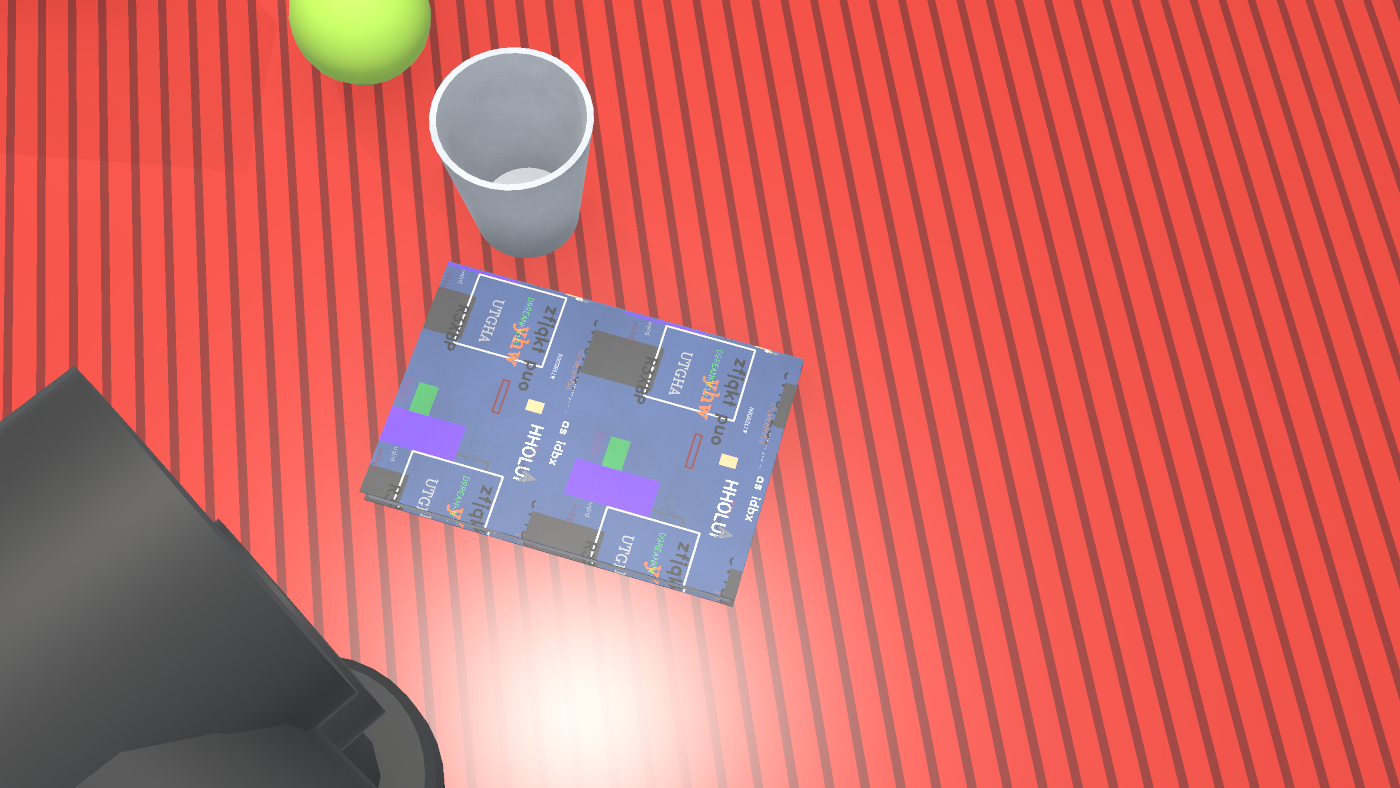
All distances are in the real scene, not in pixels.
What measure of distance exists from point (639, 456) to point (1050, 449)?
0.191 m

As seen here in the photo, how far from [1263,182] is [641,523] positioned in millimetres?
358

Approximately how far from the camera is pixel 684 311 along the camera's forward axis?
2.519ft

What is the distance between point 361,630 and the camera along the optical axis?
70.9 cm

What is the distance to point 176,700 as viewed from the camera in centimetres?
26.5

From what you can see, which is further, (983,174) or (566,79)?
(983,174)

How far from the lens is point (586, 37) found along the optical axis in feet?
2.697

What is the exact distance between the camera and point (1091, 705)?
703 mm

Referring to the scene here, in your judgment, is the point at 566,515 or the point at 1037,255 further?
the point at 1037,255

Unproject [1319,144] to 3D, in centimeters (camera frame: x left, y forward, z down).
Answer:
(-31.2, 80.8, -12.6)

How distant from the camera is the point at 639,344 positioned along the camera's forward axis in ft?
2.450

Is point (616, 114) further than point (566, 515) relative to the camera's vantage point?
Yes

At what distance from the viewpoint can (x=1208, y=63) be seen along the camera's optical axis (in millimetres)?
824

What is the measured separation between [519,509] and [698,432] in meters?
0.088

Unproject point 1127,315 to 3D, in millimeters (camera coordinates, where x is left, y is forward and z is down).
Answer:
(-206, 772, -38)

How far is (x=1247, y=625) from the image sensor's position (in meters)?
0.718

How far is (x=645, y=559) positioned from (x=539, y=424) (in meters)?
0.080
